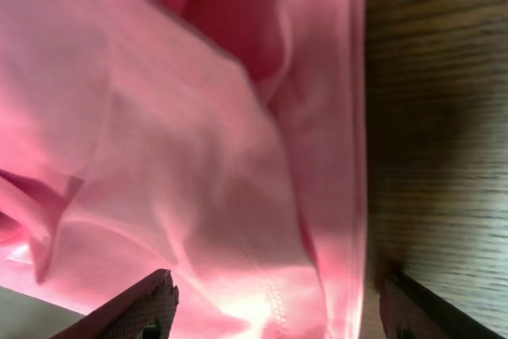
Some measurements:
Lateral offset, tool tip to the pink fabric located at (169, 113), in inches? left by 1.2in
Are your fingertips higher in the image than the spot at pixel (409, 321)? yes
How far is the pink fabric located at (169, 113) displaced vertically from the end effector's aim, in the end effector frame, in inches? up by 2.0in
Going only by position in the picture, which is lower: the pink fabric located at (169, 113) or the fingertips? the fingertips
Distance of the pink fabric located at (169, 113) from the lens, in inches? 3.5in
